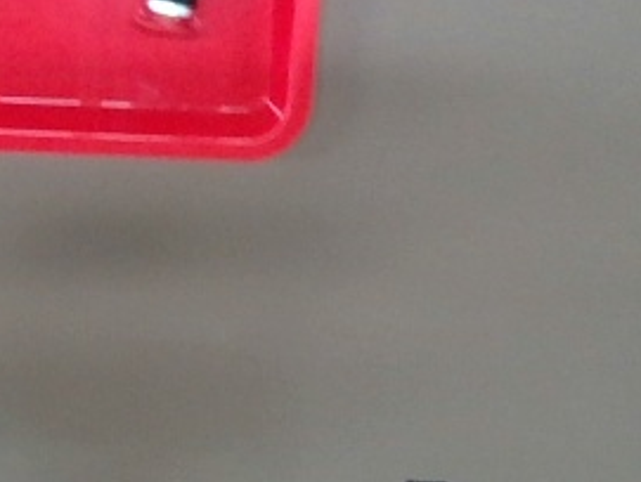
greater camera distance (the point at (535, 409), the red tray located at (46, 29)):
point at (535, 409)
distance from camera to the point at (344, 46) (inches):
22.0
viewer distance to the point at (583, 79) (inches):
23.1
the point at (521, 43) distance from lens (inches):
22.6
